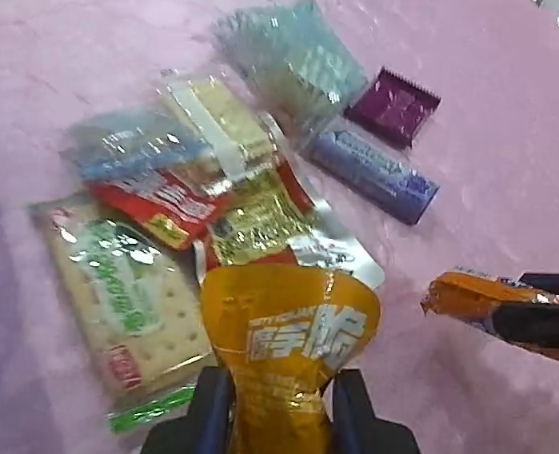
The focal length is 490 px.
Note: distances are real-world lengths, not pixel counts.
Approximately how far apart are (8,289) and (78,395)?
2.39 inches

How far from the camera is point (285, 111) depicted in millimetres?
289

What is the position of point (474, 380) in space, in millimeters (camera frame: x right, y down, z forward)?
(94, 73, 214)

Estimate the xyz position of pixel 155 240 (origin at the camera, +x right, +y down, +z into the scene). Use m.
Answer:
(-0.055, 0.006, 0.214)

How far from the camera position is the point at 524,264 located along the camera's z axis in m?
0.268

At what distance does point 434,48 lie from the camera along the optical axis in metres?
0.414

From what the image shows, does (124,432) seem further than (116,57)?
No

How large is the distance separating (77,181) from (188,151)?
0.199 feet

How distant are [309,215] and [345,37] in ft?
0.704

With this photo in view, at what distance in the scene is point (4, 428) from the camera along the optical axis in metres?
0.159

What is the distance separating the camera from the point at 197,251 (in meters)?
0.216

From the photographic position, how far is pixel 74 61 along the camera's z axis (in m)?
0.305

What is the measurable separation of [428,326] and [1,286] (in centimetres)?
20.2

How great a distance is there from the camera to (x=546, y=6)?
60.45 inches

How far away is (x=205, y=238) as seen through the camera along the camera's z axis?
0.221 meters

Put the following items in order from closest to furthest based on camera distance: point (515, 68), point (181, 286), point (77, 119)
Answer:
point (181, 286)
point (77, 119)
point (515, 68)

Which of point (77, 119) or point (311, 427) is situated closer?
point (311, 427)

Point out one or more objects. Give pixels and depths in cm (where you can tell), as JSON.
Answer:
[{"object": "green cracker pack", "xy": [118, 292], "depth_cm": 19.5}, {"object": "clear blue bag", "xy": [294, 61]}, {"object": "purple packet", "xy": [394, 109], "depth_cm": 32.3}, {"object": "yellow-orange snack pouch", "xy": [290, 348]}, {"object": "bar", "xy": [470, 296], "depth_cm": 20.2}, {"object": "purple-blue tube", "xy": [374, 173], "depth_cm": 26.9}]
